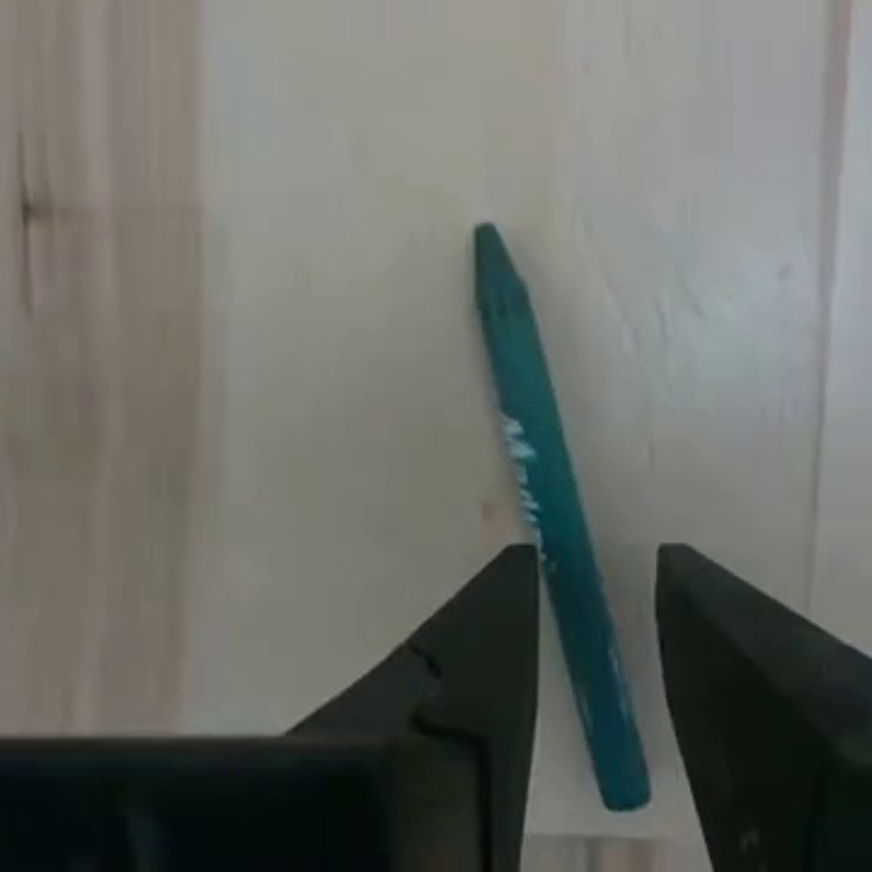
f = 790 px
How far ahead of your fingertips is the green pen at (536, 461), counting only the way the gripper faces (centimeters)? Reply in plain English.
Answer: Depth-wise, along the approach, the green pen at (536, 461) lies in front of the fingers by 1.0 cm.
